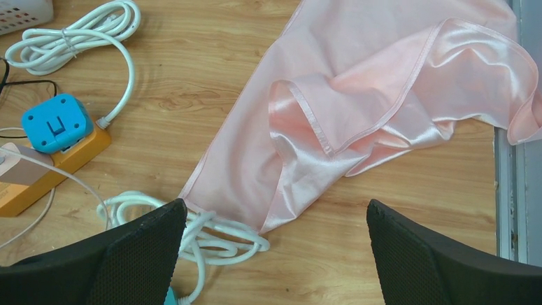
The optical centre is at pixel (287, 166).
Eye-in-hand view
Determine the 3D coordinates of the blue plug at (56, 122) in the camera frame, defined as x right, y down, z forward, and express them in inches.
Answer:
(-10.6, -2.0, 13.6)
